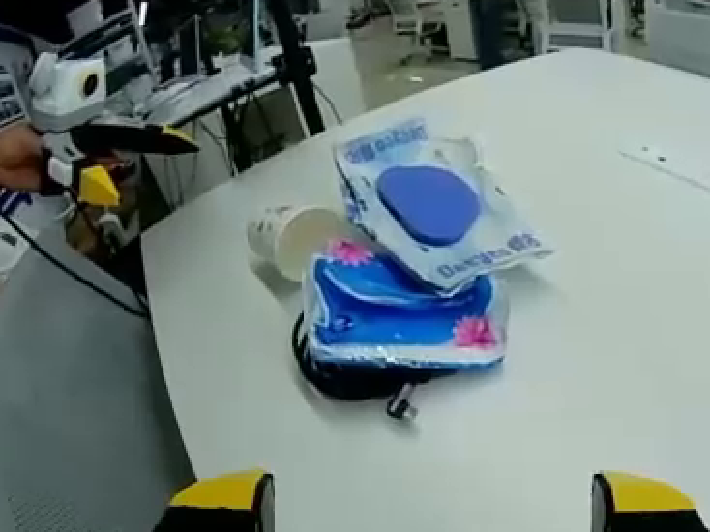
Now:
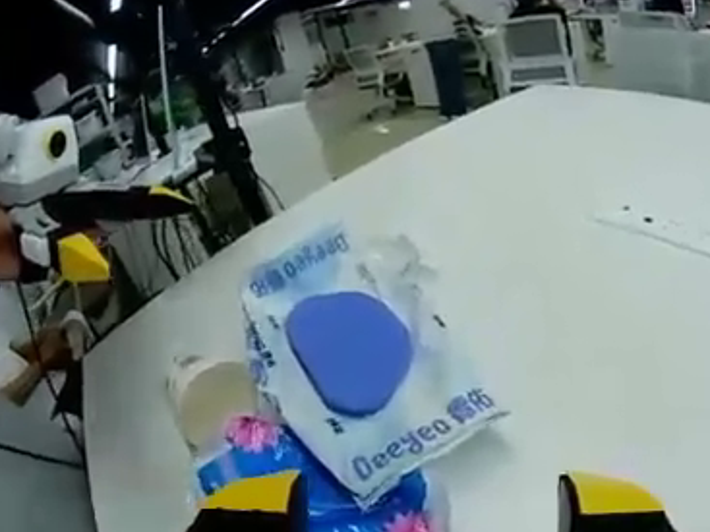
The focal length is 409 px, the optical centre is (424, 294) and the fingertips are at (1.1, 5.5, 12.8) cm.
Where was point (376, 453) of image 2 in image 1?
[456, 263]
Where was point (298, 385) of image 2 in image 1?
[388, 223]
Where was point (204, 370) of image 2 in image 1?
[301, 212]
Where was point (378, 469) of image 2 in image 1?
[458, 271]
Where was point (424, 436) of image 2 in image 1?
[492, 255]
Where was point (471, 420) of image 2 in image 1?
[525, 251]
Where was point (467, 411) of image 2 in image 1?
[522, 245]
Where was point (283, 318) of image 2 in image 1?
[373, 179]
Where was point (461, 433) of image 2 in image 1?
[519, 257]
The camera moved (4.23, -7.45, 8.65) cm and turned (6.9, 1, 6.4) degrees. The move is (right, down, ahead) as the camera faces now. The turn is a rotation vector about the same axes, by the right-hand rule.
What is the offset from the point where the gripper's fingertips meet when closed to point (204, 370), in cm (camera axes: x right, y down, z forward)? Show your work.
Match in image 1: (301, 212)
Lens distortion: too large to triangulate
Estimated depth: about 26.3 cm
Right of the camera: about -16.1 cm
Down from the camera: about 5.5 cm
From the fingertips = (right, down, depth) - fingertips = (-16.1, 5.5, 26.3) - (1.1, 5.5, 12.8) = (-17.2, 0.0, 13.5) cm
Between the fingers? no
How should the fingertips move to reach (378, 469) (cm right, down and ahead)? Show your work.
Match in image 1: (458, 271)
Lens distortion: too large to triangulate
Estimated depth: about 19.8 cm
Right of the camera: about -2.4 cm
Down from the camera: about 9.1 cm
From the fingertips = (right, down, depth) - fingertips = (-2.4, 9.1, 19.8) - (1.1, 5.5, 12.8) = (-3.5, 3.6, 7.0) cm
Between the fingers? no
